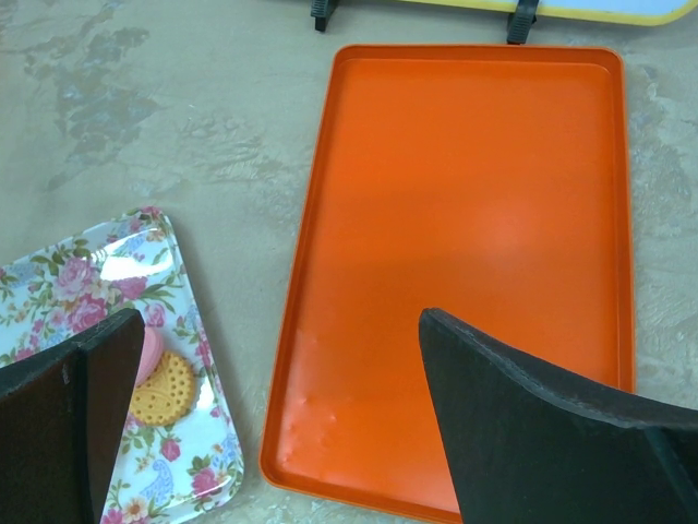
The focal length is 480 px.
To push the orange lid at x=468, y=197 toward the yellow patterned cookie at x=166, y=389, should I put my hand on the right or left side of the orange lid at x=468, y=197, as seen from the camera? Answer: Right
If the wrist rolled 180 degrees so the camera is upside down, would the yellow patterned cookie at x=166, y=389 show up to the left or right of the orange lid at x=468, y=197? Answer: Right
